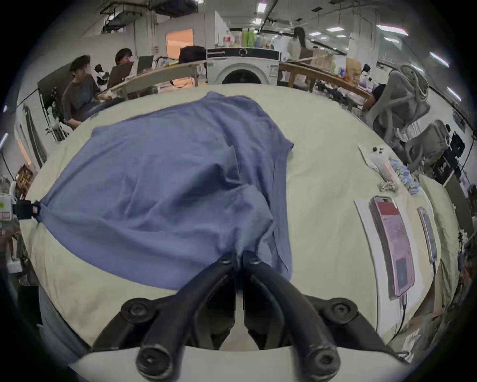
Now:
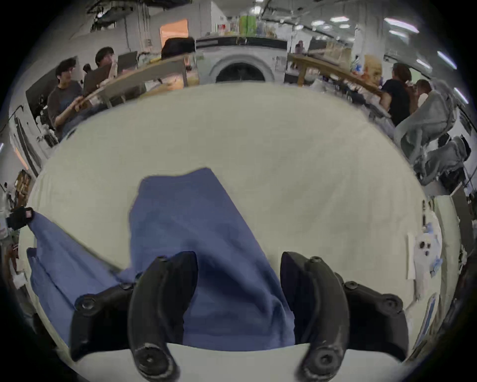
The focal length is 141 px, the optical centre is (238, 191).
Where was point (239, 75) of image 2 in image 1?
[240, 79]
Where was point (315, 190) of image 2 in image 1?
[282, 114]
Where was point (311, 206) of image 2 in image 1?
[279, 117]
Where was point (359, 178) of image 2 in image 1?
[313, 117]
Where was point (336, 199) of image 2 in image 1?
[294, 118]
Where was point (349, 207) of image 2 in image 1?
[303, 121]
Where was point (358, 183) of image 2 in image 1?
[311, 118]
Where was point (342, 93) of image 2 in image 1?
[335, 100]
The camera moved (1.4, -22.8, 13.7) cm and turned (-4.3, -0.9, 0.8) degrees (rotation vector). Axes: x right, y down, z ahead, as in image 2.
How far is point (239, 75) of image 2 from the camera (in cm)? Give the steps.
Same point in image 1: (240, 79)
Lens distortion: too large to triangulate
Depth by eye ≈ 74.4 cm
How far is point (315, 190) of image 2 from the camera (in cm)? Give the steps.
Same point in image 1: (282, 114)
Lens distortion: too large to triangulate
Depth by eye ≈ 17.4 cm
